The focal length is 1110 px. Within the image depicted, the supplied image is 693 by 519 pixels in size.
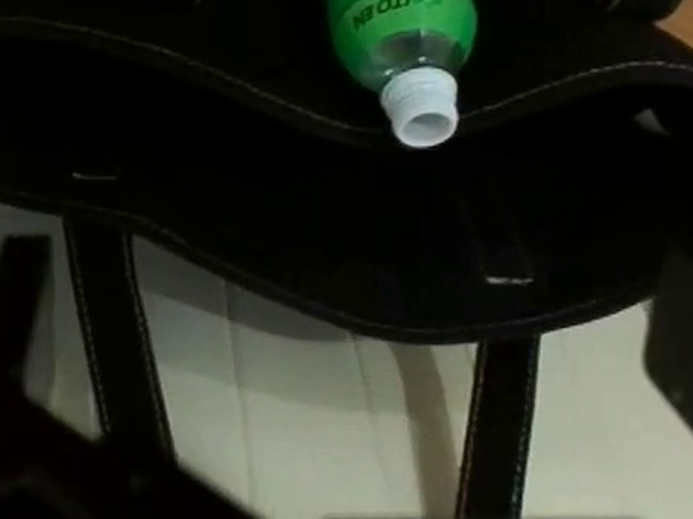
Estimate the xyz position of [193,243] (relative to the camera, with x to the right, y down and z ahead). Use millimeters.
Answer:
(-72, -7, 524)

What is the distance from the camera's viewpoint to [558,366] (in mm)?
829

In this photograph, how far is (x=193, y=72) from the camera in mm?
458

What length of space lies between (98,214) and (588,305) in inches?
9.74

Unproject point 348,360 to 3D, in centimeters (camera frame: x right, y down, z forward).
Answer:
(-0.1, 6.1, 70.3)

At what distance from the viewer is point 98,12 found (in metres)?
0.45

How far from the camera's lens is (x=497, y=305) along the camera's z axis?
0.59 meters

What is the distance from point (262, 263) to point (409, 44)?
5.02 inches

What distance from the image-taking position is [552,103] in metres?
0.51

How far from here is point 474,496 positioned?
63.0 centimetres

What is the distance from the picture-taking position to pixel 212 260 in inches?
20.77

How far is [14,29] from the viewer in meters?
0.44

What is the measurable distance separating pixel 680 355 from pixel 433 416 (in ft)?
1.80

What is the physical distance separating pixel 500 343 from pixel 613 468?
0.20m

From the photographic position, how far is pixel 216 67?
466mm

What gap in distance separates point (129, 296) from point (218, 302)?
0.15 metres

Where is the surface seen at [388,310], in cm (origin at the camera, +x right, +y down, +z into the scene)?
(1.9, 2.5, 57.2)
